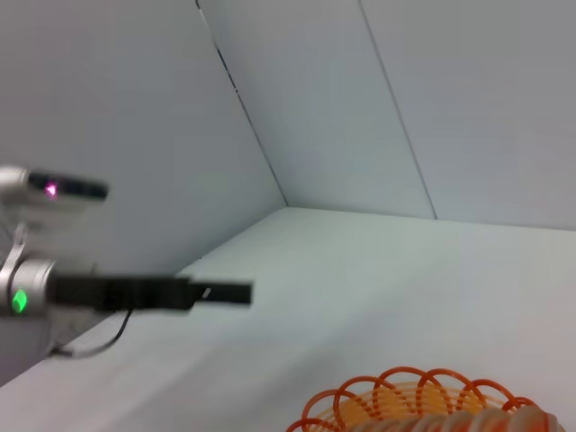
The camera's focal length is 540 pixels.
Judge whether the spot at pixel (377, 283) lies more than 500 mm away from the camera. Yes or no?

yes

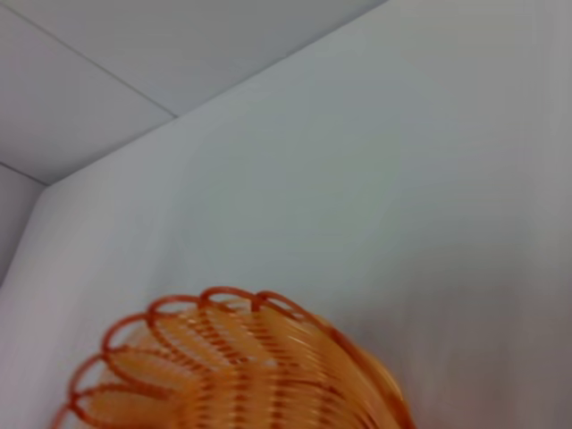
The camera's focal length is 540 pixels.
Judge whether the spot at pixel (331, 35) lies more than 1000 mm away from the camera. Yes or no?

no

